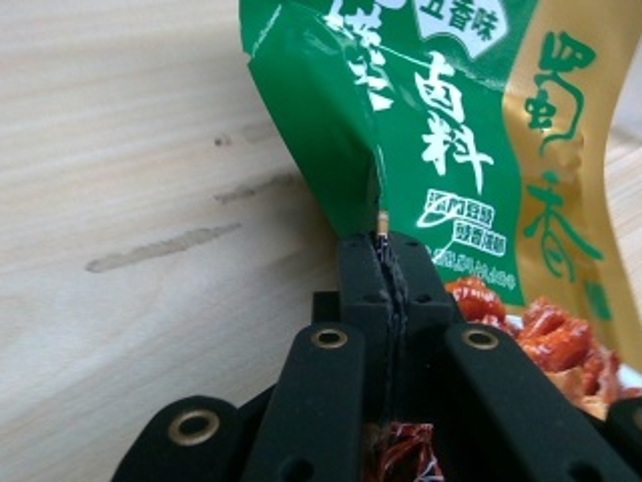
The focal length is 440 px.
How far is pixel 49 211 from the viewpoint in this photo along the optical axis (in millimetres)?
141

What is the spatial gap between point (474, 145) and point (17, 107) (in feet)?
0.53

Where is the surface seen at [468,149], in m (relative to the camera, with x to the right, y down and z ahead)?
(0.049, -0.031, 0.144)

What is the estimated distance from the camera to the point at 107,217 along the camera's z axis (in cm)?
14.4

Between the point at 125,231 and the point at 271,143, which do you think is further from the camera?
the point at 271,143

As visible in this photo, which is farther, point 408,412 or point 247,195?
point 247,195

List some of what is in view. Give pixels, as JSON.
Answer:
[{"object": "green seasoning packet", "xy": [460, 151]}]

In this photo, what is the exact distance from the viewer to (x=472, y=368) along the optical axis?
6.3cm

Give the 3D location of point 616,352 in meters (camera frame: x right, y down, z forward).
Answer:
(0.106, 0.040, 0.151)

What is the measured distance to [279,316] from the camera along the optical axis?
0.14 meters

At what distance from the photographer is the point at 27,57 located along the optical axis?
16.9cm

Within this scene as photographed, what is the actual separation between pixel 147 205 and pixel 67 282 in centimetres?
3.4

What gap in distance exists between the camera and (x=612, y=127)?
0.679 ft

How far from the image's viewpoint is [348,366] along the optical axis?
0.213 feet

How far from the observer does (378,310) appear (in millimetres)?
78

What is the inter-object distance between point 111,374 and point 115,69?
11.9 cm

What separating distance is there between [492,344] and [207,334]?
8.9 centimetres

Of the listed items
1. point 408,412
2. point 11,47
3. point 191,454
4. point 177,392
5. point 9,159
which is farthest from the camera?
point 11,47
